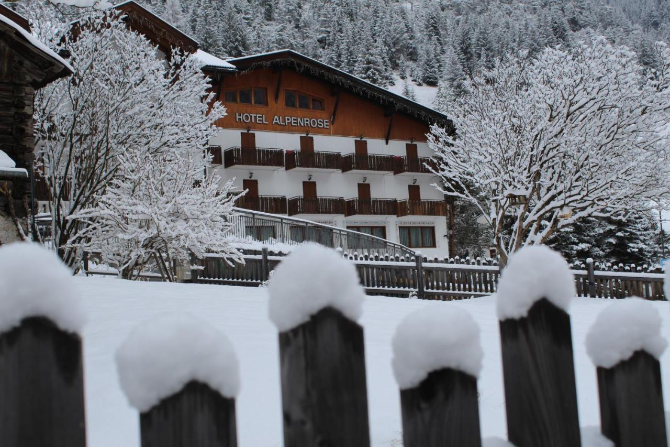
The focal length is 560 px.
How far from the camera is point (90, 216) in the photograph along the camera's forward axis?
520 inches

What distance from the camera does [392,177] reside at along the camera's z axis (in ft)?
114

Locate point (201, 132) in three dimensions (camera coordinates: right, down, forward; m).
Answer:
(-4.52, -3.09, 19.08)

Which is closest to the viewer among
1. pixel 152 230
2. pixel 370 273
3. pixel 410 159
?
pixel 152 230

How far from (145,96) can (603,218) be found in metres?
23.2

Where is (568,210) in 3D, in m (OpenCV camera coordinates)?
(7.70, -0.43, 18.55)

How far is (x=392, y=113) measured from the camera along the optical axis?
32906 mm

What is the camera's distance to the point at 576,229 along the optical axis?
29.5 metres

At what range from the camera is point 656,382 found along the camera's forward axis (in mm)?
1141

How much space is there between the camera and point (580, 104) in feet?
58.7

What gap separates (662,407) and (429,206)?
33.7 m

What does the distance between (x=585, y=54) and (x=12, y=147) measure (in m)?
17.1

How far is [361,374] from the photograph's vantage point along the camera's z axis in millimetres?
886

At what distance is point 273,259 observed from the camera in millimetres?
16297

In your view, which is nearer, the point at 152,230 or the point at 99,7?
the point at 99,7

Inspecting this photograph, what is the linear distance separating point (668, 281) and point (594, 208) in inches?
744

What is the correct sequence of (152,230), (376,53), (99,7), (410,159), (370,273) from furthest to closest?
(376,53)
(410,159)
(370,273)
(152,230)
(99,7)

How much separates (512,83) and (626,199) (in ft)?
20.2

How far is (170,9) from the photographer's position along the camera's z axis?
76.3 m

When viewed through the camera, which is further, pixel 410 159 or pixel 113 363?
pixel 410 159

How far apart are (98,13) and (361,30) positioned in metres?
62.2

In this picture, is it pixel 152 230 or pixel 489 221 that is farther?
pixel 489 221

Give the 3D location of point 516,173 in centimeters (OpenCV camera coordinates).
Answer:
(574, -159, 1772)
